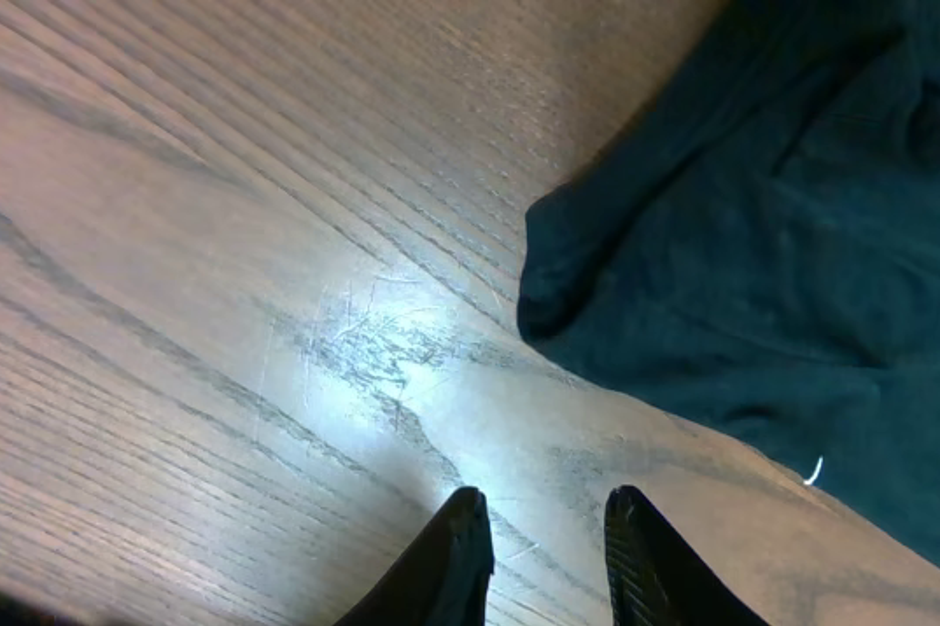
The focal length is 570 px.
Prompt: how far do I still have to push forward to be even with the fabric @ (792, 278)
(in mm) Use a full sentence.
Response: Ignoring sideways offset, the fabric @ (792, 278) is ahead of the fingertips along the gripper's pointing direction by 119mm.

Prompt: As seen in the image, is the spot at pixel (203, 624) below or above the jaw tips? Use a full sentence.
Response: The spot at pixel (203, 624) appears below the jaw tips in the image.

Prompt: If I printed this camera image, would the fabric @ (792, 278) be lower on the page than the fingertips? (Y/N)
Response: N.

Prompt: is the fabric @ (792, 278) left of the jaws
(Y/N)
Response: N

